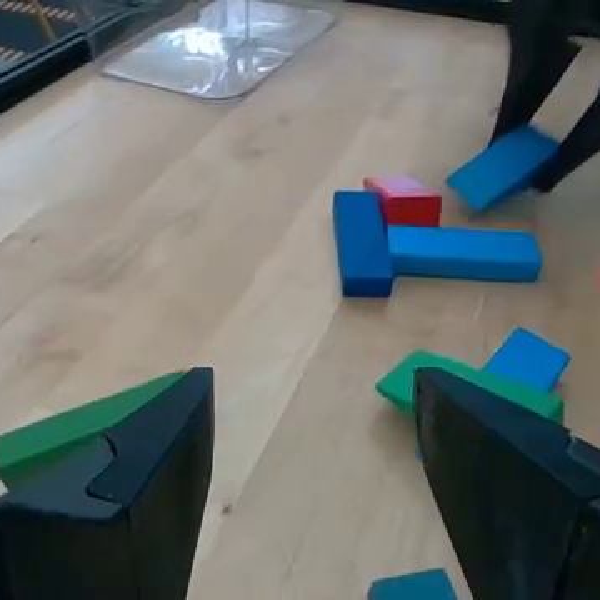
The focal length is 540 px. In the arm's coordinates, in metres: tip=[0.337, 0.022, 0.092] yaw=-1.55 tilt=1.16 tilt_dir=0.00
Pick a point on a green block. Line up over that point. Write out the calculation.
Green block: pixel (30, 447)
Where the gripper would land: (279, 582)
Error right in the picture ≈ -0.088 m
Error up in the picture ≈ 0.036 m
Picture right, in the arm's axes = (cos(yaw), sin(yaw)) = (cos(-1.55), sin(-1.55)) = (0.021, -1.000)
Picture up, in the arm's axes = (-sin(yaw), cos(yaw)) = (1.000, 0.021)
Move = error right × picture right + error up × picture up = -0.088 × (0.021, -1.000) + 0.036 × (1.000, 0.021) = (0.034, 0.089) m
Target = tip + move = (0.337, 0.022) + (0.034, 0.089) = (0.371, 0.111) m
Distance to move = √(0.034² + 0.089²) = 0.095 m
Lined up before moving (within 0.02 m)? 0.095 ≥ 0.02, so no
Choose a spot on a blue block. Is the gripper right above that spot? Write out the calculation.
Blue block: pixel (500, 169)
Where the gripper would land: (279, 582)
Error right in the picture ≈ 0.126 m
Error up in the picture ≈ 0.203 m
Picture right, in the arm's axes = (cos(yaw), sin(yaw)) = (cos(-1.55), sin(-1.55)) = (0.021, -1.000)
Picture up, in the arm's axes = (-sin(yaw), cos(yaw)) = (1.000, 0.021)
Move = error right × picture right + error up × picture up = 0.126 × (0.021, -1.000) + 0.203 × (1.000, 0.021) = (0.206, -0.122) m
Target = tip + move = (0.337, 0.022) + (0.206, -0.122) = (0.543, -0.100) m
Distance to move = √(0.206² + (-0.122)²) = 0.239 m
Lined up (within 0.02 m)? 0.239 ≥ 0.02, so no
